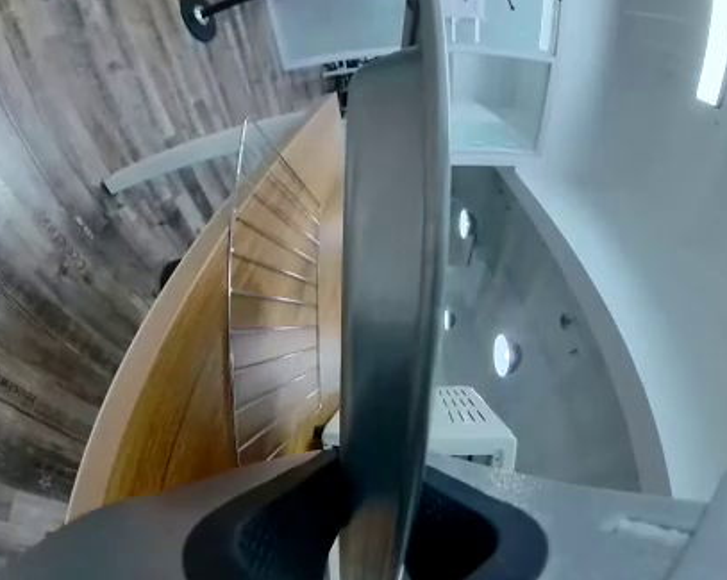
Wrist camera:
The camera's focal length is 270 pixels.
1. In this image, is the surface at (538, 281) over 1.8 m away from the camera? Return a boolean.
True
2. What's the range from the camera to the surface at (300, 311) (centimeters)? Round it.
It's roughly 34 cm from the lens.
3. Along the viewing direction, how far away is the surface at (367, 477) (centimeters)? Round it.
About 7 cm.
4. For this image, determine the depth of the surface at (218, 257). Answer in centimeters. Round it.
The depth is 18 cm.
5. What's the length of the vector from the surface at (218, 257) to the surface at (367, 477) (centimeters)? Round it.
Roughly 18 cm in a straight line.
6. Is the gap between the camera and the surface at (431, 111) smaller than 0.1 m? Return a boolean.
True
